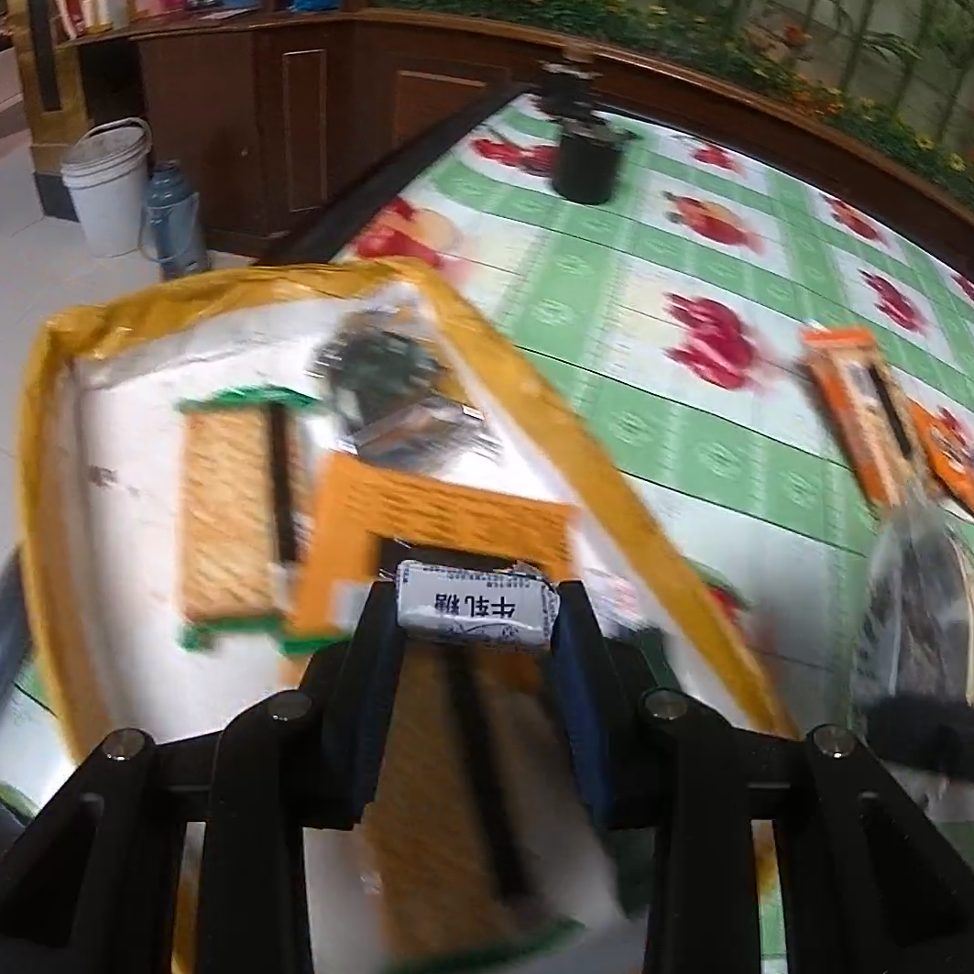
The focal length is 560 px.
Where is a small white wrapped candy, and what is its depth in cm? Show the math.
Location: (478, 611)
Endpoints: (397, 593), (557, 613)
Apparent size = √((557 - 397)² + (613 - 593)²) = 161 px
Actual size ≈ 3.3 cm
Depth = focal length × actual size / apparent size = 560 × 3.3 / 161 = 11.5 cm
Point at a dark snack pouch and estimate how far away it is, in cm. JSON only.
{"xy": [382, 376], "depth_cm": 23.0}
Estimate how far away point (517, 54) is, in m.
1.074
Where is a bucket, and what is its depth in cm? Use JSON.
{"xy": [107, 188], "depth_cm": 131.8}
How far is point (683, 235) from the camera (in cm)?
41.0
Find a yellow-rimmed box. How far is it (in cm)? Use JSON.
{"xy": [43, 421], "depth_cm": 15.3}
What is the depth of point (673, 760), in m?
0.068
